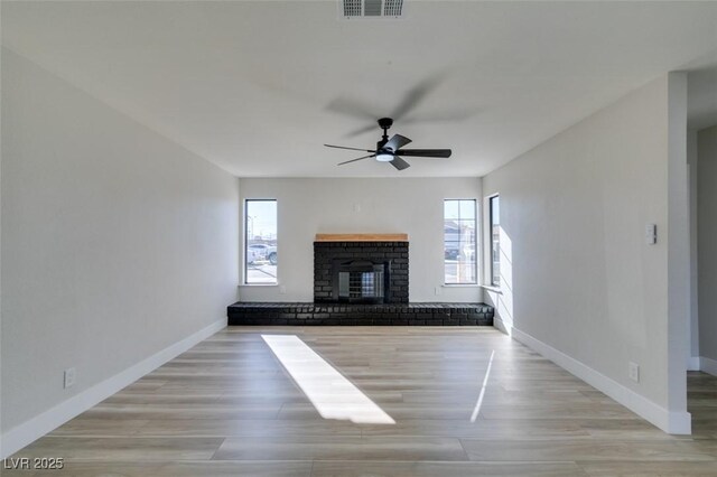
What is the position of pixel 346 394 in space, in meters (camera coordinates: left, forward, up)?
(0.10, 2.76, -1.28)

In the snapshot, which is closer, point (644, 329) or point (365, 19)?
point (365, 19)

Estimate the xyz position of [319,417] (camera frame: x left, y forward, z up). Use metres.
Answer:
(0.28, 2.41, -1.28)

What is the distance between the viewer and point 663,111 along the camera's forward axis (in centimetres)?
226

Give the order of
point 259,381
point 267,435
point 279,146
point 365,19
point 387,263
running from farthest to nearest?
point 387,263, point 279,146, point 259,381, point 267,435, point 365,19

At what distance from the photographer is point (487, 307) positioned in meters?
5.23

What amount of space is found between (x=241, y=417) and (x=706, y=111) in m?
4.47

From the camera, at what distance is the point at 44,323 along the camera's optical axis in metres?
2.18

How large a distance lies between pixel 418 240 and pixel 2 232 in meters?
4.83

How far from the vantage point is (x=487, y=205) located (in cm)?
554

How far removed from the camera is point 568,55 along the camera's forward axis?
203cm

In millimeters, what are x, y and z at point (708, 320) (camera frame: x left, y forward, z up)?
(-3367, 3248, -792)

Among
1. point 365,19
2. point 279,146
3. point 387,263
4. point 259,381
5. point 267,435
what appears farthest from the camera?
point 387,263

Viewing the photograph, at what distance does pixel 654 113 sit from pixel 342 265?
4.21 m

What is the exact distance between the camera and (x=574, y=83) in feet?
7.86

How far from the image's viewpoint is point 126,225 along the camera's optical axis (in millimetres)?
2945

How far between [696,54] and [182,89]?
334 centimetres

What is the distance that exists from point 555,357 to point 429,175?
316 centimetres

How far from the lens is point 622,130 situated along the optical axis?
8.64 ft

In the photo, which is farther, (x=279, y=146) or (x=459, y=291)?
(x=459, y=291)

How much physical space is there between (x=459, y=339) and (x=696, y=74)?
337cm

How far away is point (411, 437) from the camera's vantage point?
2154 millimetres
